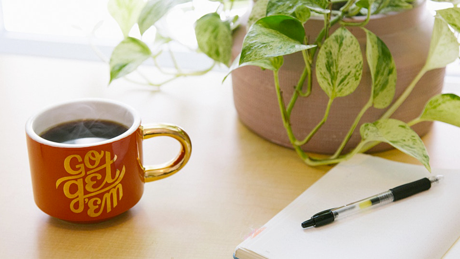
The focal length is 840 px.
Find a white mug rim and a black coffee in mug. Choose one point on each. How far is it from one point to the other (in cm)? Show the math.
White mug rim: pixel (75, 102), depth ~ 70.4 cm
Black coffee in mug: pixel (84, 131), depth ~ 69.0 cm
Difference in the image plane ~ 2.6 cm
Depth difference = 70.4 - 69.0 = 1.4 cm
Total distance = sqrt(difference in the image plane**2 + depth difference**2) = sqrt(2.6**2 + 1.4**2) = 3.0 cm
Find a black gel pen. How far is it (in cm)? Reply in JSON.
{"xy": [372, 202], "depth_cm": 70.1}
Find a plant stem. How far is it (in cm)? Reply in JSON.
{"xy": [397, 106], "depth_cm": 76.6}
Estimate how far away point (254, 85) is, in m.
0.800
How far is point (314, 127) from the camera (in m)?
0.781
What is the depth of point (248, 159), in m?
0.803
